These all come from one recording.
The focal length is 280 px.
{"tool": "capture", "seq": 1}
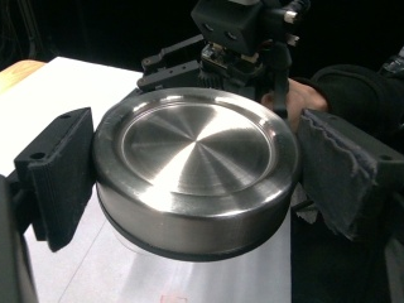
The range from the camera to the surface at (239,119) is 120 millimetres.
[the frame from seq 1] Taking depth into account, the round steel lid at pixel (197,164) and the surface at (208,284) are 206 millimetres apart.
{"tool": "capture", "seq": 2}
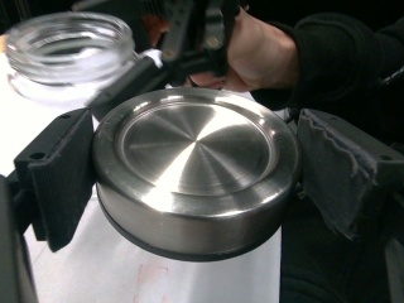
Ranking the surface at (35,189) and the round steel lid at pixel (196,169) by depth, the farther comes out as the round steel lid at pixel (196,169).
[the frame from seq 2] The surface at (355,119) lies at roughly 317 millimetres from the camera.
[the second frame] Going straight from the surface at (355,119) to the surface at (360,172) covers 271 millimetres.
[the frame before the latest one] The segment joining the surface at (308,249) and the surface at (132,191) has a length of 276 millimetres.
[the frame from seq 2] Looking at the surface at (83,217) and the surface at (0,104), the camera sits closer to the surface at (83,217).
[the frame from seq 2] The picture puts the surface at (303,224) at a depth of 285 millimetres.
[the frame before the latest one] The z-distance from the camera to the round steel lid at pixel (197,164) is 98 millimetres.
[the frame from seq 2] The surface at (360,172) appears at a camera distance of 80 millimetres.
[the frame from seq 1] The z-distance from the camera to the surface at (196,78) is 203 millimetres.
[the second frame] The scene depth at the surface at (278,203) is 89 millimetres.
